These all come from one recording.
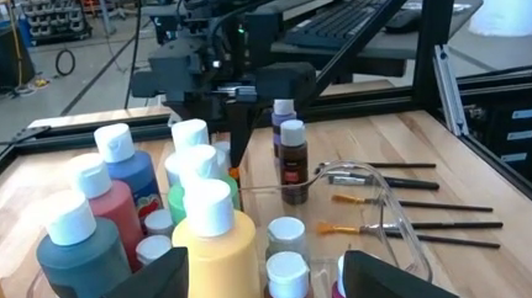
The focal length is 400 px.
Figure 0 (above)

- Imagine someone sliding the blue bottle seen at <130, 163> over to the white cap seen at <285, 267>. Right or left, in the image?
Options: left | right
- right
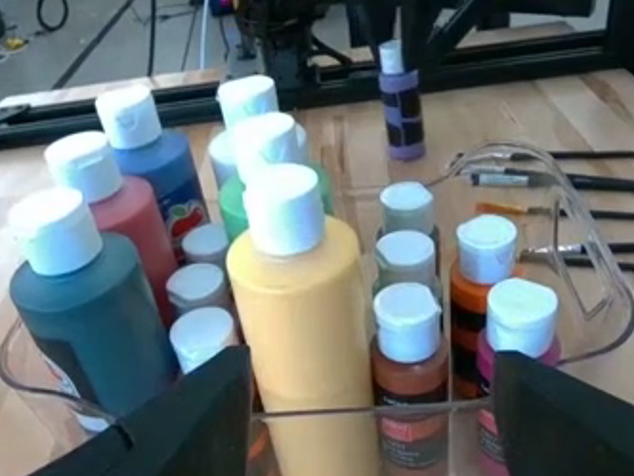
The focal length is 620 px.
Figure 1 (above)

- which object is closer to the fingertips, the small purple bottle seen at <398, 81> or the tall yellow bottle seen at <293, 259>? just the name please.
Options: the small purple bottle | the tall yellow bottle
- the tall yellow bottle
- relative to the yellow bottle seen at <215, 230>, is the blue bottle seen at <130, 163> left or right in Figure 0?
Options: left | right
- left
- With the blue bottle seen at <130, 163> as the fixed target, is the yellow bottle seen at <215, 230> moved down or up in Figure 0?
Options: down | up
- up
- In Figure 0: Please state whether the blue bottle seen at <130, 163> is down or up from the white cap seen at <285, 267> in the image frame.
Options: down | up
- up
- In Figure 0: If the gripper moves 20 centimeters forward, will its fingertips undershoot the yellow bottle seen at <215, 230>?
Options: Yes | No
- No
